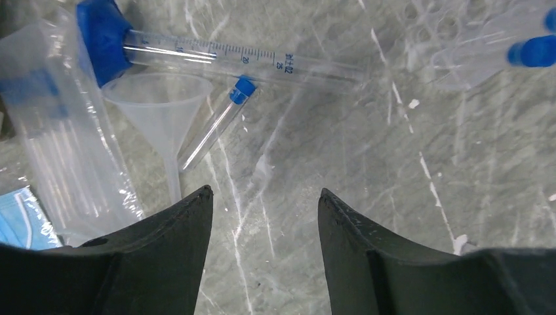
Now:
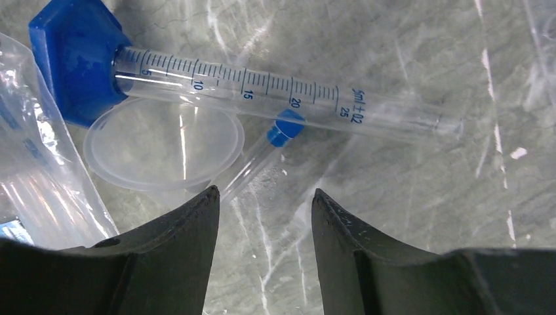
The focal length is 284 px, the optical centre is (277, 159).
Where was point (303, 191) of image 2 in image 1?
[261, 145]
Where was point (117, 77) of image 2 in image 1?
[125, 48]
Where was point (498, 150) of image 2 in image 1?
[399, 102]
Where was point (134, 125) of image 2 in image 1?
[131, 97]
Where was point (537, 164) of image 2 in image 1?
[429, 111]
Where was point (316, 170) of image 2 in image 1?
[269, 126]
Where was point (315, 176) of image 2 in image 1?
[268, 131]
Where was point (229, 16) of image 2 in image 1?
[200, 14]
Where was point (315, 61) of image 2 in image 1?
[260, 42]
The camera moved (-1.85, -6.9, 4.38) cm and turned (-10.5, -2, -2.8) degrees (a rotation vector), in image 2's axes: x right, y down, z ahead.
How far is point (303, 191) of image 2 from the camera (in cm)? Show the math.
In image 1: (261, 145)
Lens distortion: small
With the camera's turn undone = (261, 145) rotated by (10.5, 2, 2.8) degrees = (273, 91)
Shift in y = 91 - 191 = -100 px
Pixels from centre = 91 - 159 = -68 px
Depth = (focal length × move down - pixels from centre × move ahead) / shift = (284 × (-6.9) - (-68) × 4.38) / (-100) = (-1959.6 - (-297.84)) / (-100) = -1661.76 / (-100) = 16.6 cm
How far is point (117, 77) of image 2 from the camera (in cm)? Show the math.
In image 1: (125, 48)
Lens distortion: small
With the camera's turn undone = (125, 48) rotated by (10.5, 2, 2.8) degrees = (131, -23)
Shift in y = -23 - 77 = -100 px
Pixels from centre = -23 - 159 = -182 px
Depth = (focal length × move down - pixels from centre × move ahead) / shift = (284 × (-6.9) - (-182) × 4.38) / (-100) = (-1959.6 - (-797.16)) / (-100) = -1162.44 / (-100) = 11.6 cm
